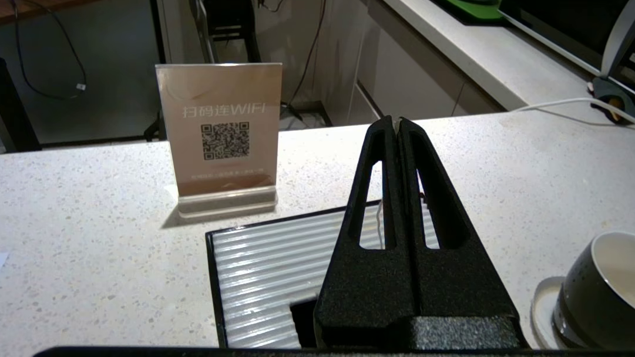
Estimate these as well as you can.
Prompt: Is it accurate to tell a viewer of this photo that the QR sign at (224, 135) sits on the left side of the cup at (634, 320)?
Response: yes

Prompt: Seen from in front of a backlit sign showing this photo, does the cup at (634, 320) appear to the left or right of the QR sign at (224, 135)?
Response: right

